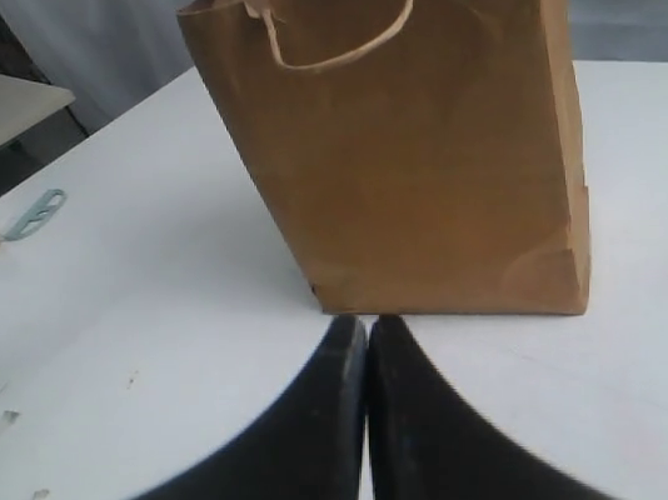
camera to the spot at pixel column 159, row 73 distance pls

about 1957 mm

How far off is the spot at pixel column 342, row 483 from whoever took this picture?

about 63 mm

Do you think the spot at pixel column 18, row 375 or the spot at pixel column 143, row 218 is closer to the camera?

the spot at pixel column 18, row 375

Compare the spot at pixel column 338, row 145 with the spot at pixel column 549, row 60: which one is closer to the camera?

the spot at pixel column 549, row 60

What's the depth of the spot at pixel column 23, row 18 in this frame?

about 2573 mm

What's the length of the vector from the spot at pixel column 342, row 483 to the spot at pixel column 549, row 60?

about 298 mm

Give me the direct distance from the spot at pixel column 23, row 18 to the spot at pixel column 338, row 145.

about 2683 mm

